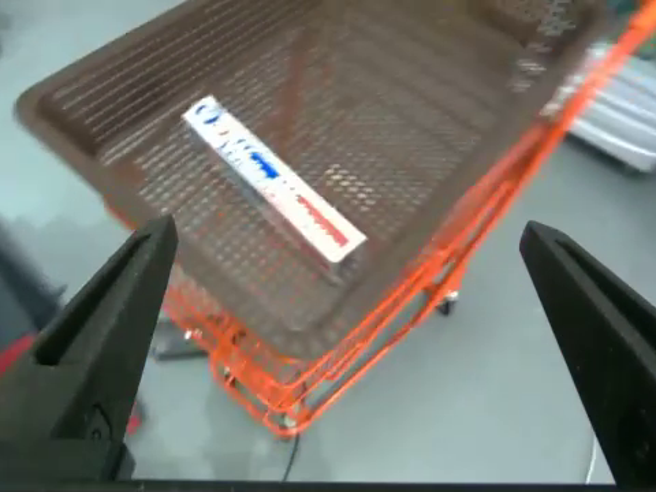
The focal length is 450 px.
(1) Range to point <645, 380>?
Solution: 0.08 m
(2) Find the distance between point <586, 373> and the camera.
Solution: 0.10 m
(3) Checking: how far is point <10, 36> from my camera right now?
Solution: 1.63 m
